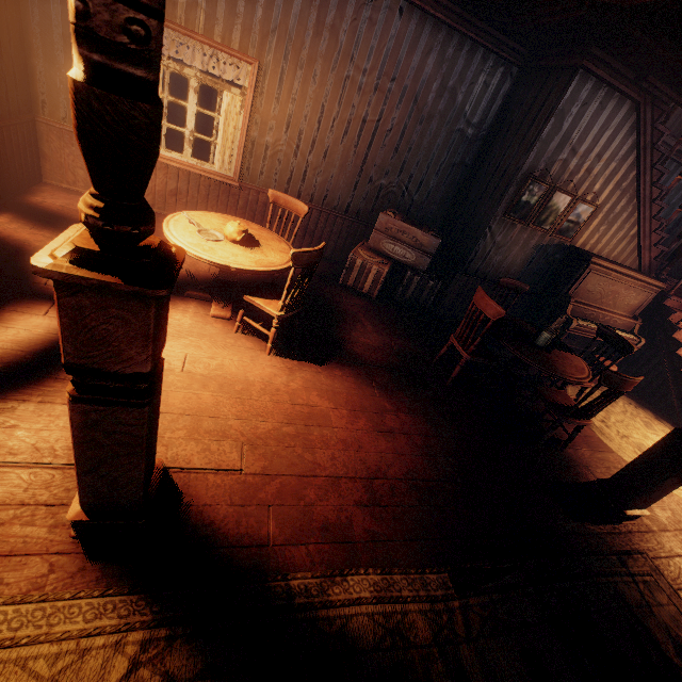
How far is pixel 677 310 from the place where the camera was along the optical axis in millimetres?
6348

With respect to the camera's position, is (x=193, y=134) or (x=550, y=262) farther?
(x=550, y=262)

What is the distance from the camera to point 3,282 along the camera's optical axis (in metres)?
3.16

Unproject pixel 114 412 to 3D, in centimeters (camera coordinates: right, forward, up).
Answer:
(-94, 142, -30)

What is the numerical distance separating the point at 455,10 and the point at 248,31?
2822 millimetres

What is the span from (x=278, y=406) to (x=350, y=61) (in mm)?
4959

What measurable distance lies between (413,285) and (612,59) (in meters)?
3.67

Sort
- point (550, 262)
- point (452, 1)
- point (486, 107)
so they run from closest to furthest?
point (452, 1) → point (486, 107) → point (550, 262)

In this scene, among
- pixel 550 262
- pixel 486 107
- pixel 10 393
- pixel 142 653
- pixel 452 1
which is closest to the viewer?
pixel 142 653

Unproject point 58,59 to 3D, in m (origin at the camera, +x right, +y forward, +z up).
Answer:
(-3.59, 4.32, 3.57)

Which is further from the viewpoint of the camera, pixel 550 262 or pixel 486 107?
pixel 550 262

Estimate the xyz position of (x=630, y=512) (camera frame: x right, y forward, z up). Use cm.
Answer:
(282, 333, -167)

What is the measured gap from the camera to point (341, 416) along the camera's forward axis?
3.30 m

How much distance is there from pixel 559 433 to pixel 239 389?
406 cm

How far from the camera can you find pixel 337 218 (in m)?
6.15

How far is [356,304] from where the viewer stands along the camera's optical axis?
5383mm

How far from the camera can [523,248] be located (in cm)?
578

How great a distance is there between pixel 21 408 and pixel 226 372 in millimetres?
1425

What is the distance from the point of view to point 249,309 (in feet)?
13.8

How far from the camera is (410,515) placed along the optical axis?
2688 millimetres

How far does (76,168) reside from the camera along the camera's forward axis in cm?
501

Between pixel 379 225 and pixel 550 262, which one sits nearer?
pixel 379 225

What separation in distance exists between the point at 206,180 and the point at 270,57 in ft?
6.33
